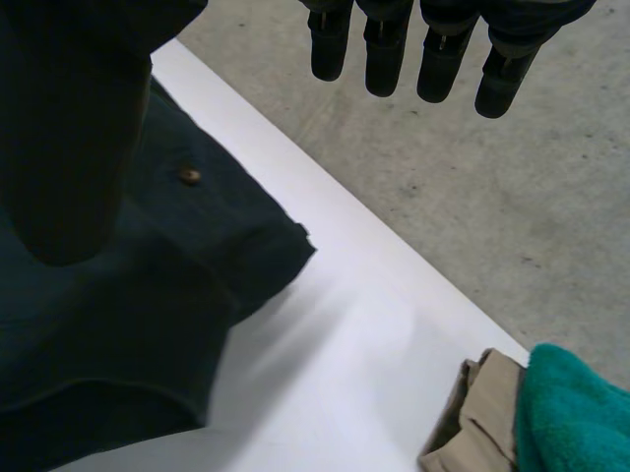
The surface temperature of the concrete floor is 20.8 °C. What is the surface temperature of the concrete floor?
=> The surface temperature of the concrete floor is 20.8 °C.
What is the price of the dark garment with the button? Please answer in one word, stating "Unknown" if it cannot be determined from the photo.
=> Unknown
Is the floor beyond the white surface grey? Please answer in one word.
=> Yes
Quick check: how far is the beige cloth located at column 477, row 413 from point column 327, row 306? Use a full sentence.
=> A straight line from the beige cloth located at column 477, row 413 to point column 327, row 306 would be 15.1 cm long.
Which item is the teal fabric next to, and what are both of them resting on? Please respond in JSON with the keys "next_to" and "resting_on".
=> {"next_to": "beige cloth", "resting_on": "white surface"}
